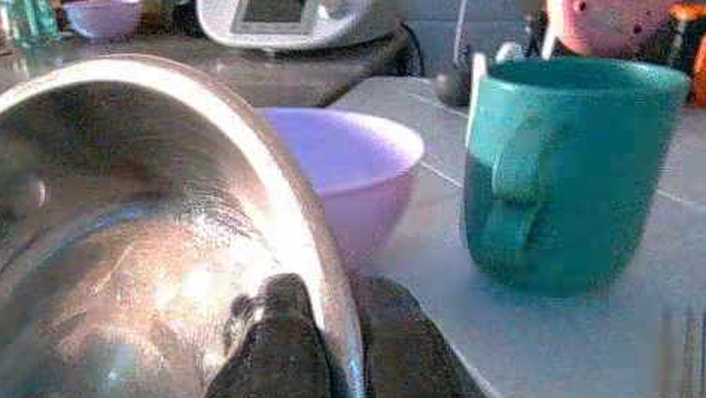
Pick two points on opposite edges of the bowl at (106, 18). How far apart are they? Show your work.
True size ~ 12.5 cm
Edges: (68, 21), (141, 17)
Apparent size = sqrt((141 - 68)**2 + (21 - 17)**2) = 73 px
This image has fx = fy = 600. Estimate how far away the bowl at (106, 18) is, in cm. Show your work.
Distance = focal length * true size / apparent size = 600 * 12.5 / 73 = 102.7 cm
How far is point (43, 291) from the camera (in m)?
0.162
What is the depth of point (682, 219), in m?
0.336
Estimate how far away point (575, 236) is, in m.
0.244
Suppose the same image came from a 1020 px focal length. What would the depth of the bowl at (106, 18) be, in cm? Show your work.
Distance = focal length * true size / apparent size = 1020 * 12.5 / 73 = 174.7 cm
